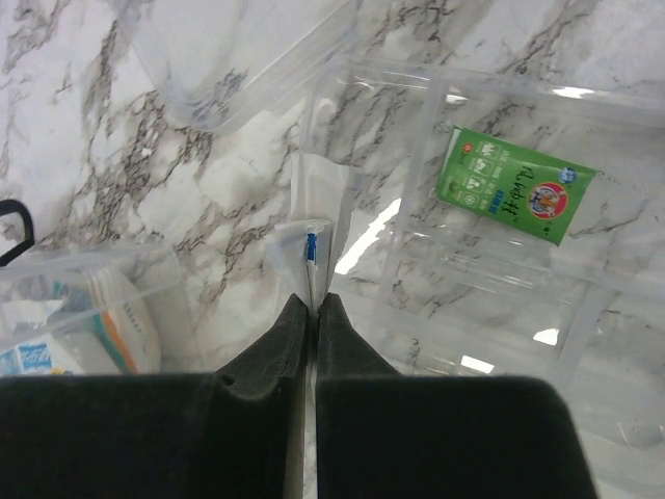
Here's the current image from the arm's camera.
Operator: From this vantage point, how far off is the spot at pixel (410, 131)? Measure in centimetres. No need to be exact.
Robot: Approx. 21 cm.
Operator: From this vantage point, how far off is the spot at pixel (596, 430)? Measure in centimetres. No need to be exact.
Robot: Approx. 20 cm.
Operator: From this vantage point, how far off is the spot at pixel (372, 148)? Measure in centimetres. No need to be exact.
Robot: Approx. 21 cm.
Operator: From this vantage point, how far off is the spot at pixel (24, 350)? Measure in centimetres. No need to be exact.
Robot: Approx. 25 cm.
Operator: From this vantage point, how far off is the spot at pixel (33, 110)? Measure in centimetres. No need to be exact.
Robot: Approx. 31 cm.
